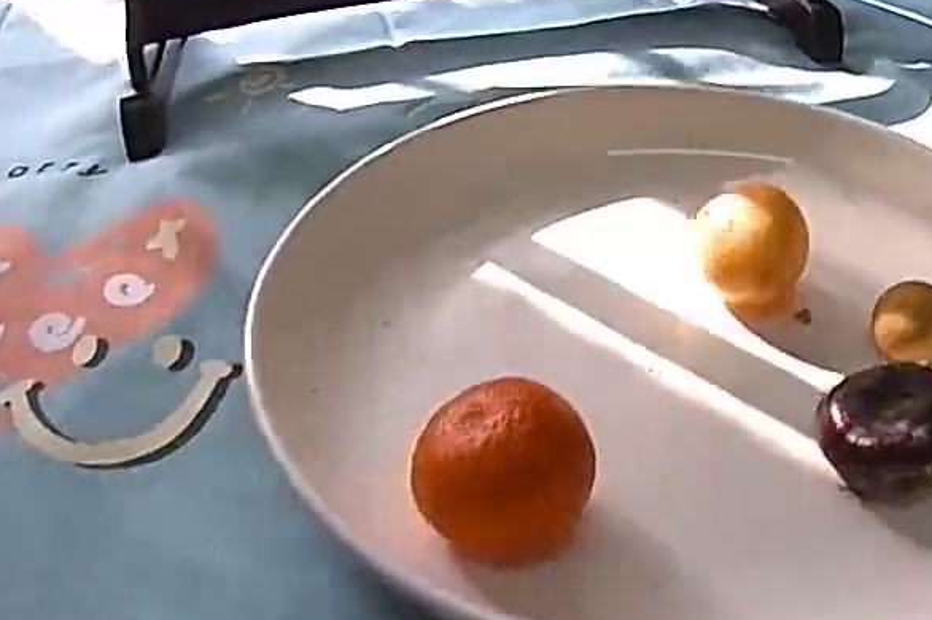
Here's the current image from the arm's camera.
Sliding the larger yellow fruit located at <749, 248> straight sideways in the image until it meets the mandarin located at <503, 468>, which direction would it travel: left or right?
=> left
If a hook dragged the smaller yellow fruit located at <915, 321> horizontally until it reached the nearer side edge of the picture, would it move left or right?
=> right
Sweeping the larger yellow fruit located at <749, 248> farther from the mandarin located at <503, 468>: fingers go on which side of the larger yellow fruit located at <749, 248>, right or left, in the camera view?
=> left
